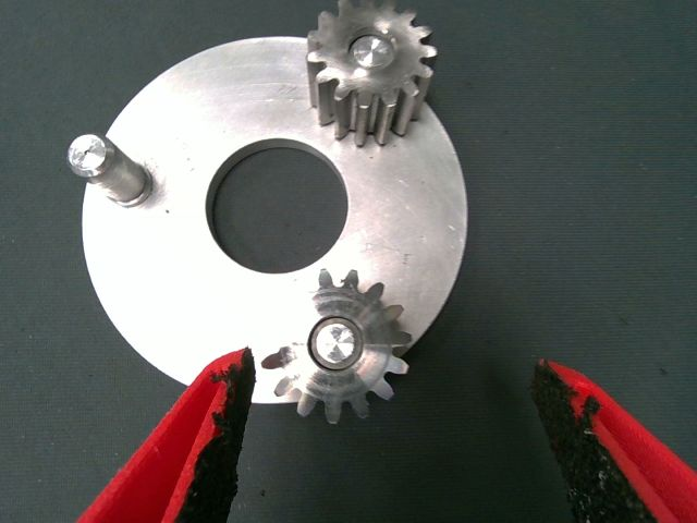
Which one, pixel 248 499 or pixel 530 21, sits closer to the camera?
pixel 248 499

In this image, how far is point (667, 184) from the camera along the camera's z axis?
0.521 ft

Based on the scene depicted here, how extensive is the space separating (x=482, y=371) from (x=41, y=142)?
17.7 centimetres

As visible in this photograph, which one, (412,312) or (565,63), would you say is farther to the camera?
(565,63)

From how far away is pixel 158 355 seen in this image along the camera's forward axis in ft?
0.44

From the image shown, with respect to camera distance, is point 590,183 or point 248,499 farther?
point 590,183

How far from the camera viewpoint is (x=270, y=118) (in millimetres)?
149

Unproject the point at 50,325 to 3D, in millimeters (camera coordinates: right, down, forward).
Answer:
(-103, 20, 142)

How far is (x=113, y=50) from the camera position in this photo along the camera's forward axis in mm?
160

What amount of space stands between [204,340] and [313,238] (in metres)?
0.05

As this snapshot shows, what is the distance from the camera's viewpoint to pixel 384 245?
14.3 centimetres

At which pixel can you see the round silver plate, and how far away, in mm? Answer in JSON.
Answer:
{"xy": [131, 294], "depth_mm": 137}

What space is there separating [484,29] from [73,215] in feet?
0.56

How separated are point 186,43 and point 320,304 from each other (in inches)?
4.68

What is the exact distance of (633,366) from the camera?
147mm

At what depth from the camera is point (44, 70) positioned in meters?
0.16

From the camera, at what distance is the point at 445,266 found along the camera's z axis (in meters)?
0.14

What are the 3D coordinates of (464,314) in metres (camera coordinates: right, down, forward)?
(0.038, 0.017, 0.148)
